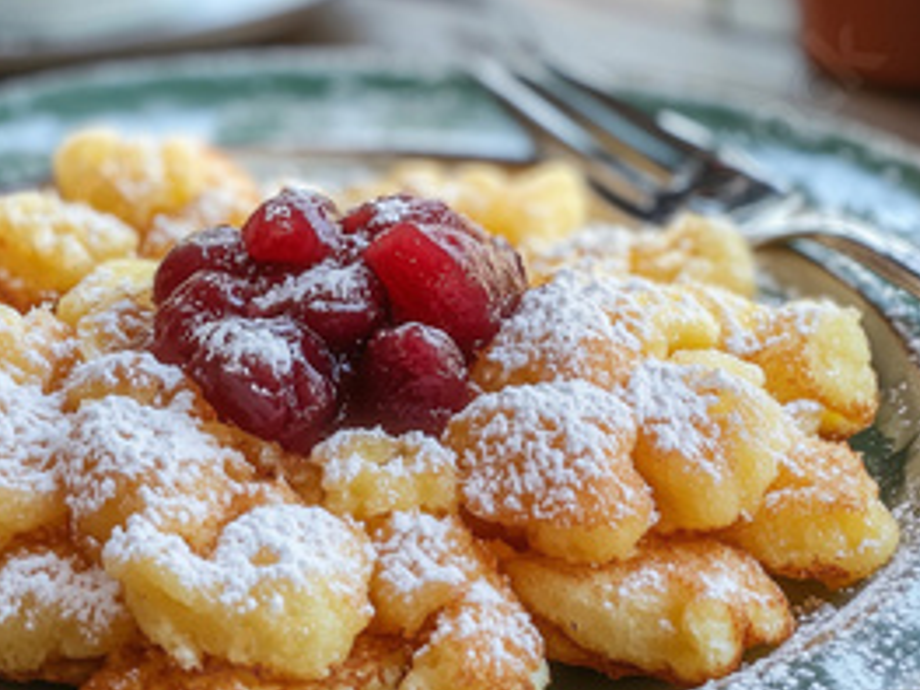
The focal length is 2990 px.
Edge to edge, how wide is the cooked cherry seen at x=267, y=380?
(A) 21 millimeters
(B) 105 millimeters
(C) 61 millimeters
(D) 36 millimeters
A
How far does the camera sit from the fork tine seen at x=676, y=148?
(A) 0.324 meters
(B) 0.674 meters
B
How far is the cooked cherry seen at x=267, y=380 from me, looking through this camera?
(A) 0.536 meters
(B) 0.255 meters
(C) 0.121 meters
A
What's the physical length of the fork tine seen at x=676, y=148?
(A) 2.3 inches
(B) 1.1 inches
A
